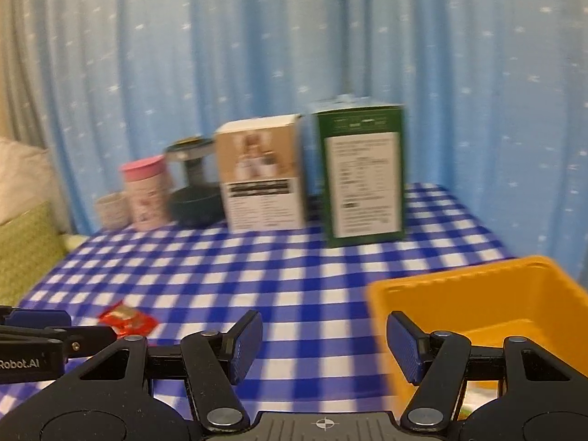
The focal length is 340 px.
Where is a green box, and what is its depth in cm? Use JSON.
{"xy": [359, 132], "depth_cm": 44.4}
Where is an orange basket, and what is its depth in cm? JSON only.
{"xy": [491, 302], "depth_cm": 32.4}
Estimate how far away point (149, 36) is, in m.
0.757
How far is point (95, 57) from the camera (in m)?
0.817
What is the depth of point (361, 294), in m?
0.405
